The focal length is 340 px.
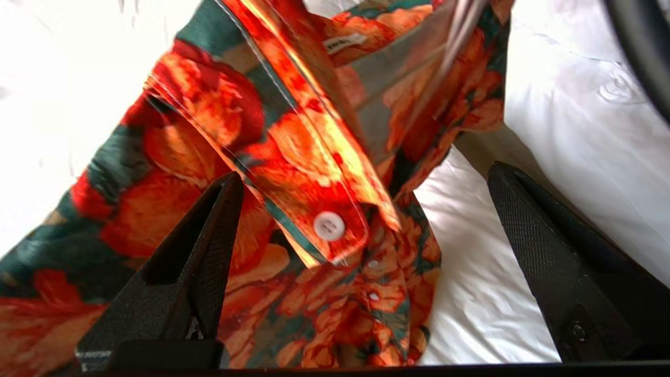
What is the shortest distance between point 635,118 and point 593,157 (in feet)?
0.48

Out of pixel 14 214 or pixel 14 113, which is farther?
pixel 14 113

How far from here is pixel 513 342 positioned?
59.0 cm

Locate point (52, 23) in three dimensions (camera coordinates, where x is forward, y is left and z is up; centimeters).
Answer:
(79.4, 66.9, 39.8)

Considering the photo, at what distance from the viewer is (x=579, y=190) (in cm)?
111.5

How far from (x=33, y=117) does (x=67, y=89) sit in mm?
156

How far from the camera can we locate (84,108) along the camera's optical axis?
88.7 centimetres

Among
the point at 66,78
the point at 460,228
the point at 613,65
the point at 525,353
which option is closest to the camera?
the point at 525,353

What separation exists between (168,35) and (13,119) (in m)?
0.54

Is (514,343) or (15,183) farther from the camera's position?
(15,183)

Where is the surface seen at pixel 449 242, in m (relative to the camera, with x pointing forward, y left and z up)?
(0.704, -0.243, -0.107)

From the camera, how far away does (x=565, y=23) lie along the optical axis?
1082 mm

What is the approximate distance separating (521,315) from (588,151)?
28.39 inches

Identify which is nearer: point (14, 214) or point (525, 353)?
point (525, 353)

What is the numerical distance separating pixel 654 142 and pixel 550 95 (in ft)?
1.01

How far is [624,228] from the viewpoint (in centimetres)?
102.3

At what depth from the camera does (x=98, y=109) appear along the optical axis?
0.88 m

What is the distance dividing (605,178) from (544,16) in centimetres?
58.5

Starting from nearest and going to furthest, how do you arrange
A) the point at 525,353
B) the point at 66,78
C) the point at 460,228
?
the point at 525,353 < the point at 460,228 < the point at 66,78

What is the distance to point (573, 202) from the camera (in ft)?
3.79

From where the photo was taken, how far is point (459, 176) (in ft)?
2.66

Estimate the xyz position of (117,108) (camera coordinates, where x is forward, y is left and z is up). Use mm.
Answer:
(876, 567, 219)

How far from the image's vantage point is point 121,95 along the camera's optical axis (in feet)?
2.79
